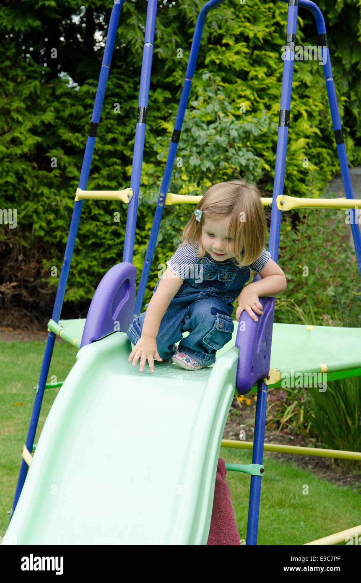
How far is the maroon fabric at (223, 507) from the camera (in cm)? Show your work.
Endpoints: (221, 458), (221, 545)
Real span ≈ 28.2 cm
Span in the image = 545 − 458 = 87 px
Focal length ≈ 540 px
Distance from the camera = focal length × real span ÷ span in the image = 540 × 28.2 ÷ 87 = 175.0 cm
